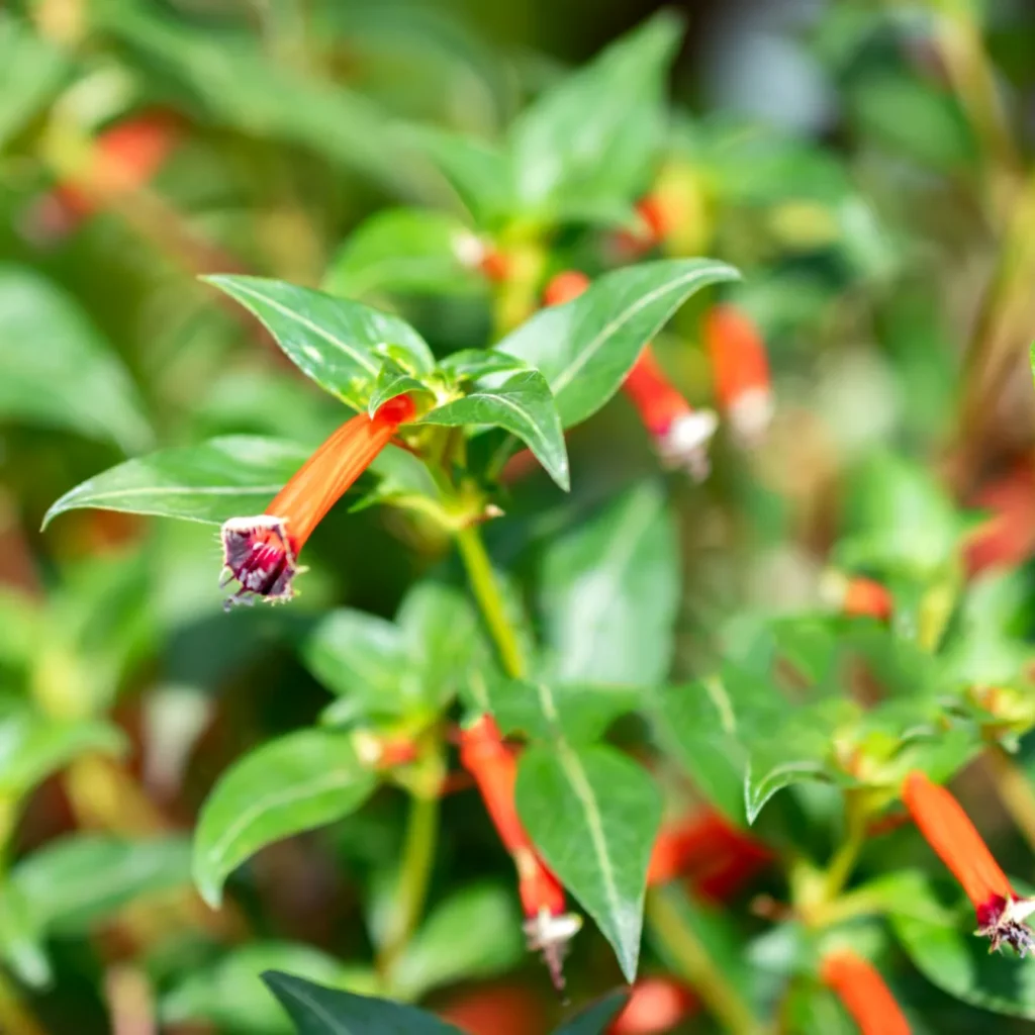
Along its longest axis, how long is the flower calyx tube seen at (518, 845)? No need to be exact.
Approx. 26 millimeters.
depth of the green stem seen at (411, 879)
No need to be exact.
Approx. 213 millimeters.
Length of the straight line joining the green stem seen at (411, 879) and the plant branch seen at (490, 599)? No need to be exact.
Approx. 38 millimeters.
